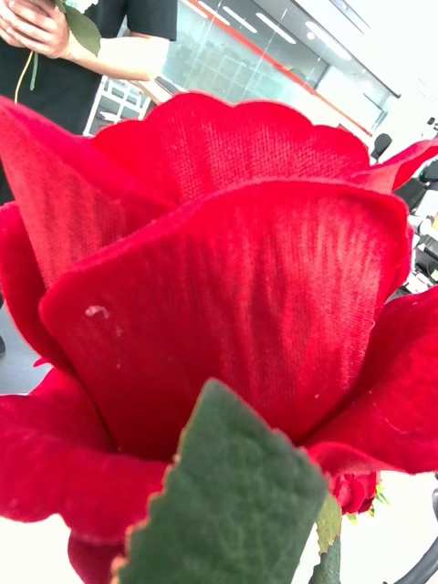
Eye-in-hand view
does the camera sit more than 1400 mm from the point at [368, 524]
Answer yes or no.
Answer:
no
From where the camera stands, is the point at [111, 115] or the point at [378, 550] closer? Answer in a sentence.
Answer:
Pretty sure it's the point at [378, 550].
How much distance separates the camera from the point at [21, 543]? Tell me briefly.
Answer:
358 mm from the camera.
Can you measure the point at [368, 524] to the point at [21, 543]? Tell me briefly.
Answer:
roughly 527 mm
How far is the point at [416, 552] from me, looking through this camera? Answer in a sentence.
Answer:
It's about 596 mm away.
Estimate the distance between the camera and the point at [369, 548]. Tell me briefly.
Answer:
Somewhere near 558 mm.
